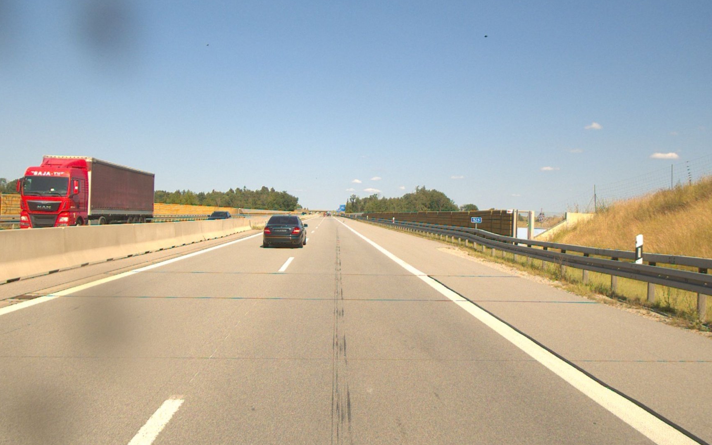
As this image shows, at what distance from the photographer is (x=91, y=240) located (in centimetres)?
1825

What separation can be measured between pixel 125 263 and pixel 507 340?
13.5m

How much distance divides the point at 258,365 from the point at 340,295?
5.52 m

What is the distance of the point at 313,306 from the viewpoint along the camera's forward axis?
1083 cm

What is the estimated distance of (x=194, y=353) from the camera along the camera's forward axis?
23.6 feet

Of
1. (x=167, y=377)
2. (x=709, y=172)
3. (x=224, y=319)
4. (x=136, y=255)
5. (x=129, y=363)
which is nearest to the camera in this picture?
(x=167, y=377)

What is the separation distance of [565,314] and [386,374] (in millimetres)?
5099

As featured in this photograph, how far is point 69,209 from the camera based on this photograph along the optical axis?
3394 cm

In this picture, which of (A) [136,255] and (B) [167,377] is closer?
(B) [167,377]

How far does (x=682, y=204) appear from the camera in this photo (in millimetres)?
24370

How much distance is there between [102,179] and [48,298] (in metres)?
27.3

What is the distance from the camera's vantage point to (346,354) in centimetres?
720

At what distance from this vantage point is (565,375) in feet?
21.0

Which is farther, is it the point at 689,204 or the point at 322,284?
the point at 689,204

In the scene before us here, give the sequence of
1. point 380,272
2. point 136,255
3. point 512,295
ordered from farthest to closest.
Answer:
point 136,255, point 380,272, point 512,295

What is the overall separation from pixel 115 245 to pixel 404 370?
52.1 ft

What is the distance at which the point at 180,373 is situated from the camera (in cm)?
626

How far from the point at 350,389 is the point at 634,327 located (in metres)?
5.13

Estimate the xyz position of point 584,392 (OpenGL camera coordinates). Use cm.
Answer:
(198, -140, -583)

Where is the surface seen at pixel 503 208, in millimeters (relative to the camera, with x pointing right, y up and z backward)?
(7423, 685, -33556)

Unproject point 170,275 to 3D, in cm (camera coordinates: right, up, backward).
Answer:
(-436, -119, -1571)

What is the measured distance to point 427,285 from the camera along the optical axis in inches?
560

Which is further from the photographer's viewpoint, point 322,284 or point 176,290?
point 322,284
